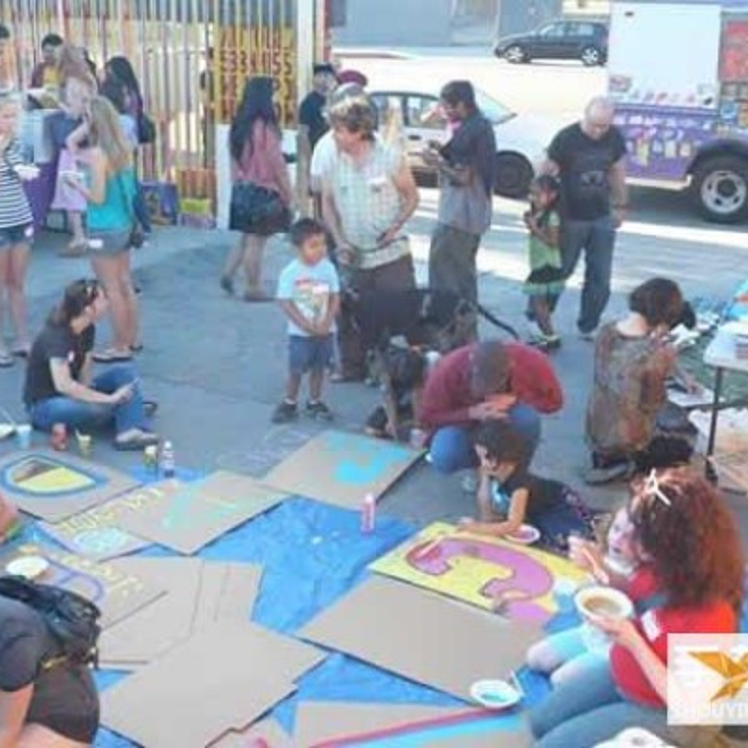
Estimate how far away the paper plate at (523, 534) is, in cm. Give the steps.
Endpoints: (507, 535), (539, 541)
Actual size ≈ 12.8 cm
Size in the image = sqrt((539 - 507)^2 + (541 - 535)^2) = 33 px
Focal length ≈ 1140 px
Depth = focal length * actual size / size in the image = 1140 * 12.8 / 33 = 442.2 cm
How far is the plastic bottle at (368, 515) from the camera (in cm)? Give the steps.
Endpoints: (370, 493), (367, 532)
Actual size ≈ 16.2 cm
Size in the image = sqrt((370 - 367)^2 + (532 - 493)^2) = 39 px
Depth = focal length * actual size / size in the image = 1140 * 16.2 / 39 = 473.5 cm
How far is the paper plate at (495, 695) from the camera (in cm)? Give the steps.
Endpoints: (468, 694), (522, 694)
Actual size ≈ 16.9 cm
Size in the image = 522 - 468 = 54 px
Depth = focal length * actual size / size in the image = 1140 * 16.9 / 54 = 356.8 cm
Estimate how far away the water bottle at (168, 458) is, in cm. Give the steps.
Endpoints: (167, 440), (167, 477)
Actual size ≈ 16.9 cm
Size in the image = 477 - 440 = 37 px
Depth = focal length * actual size / size in the image = 1140 * 16.9 / 37 = 520.7 cm
